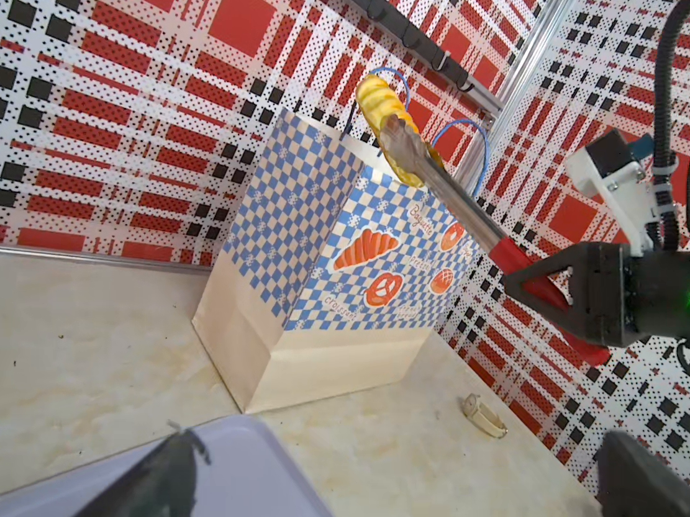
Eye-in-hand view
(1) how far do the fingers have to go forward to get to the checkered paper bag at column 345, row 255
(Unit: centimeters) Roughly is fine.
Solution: 30 cm
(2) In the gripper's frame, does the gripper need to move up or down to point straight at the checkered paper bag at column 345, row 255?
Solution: down
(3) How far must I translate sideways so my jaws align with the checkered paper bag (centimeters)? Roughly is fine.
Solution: left: 5 cm
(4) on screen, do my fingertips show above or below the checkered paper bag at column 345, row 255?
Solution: below
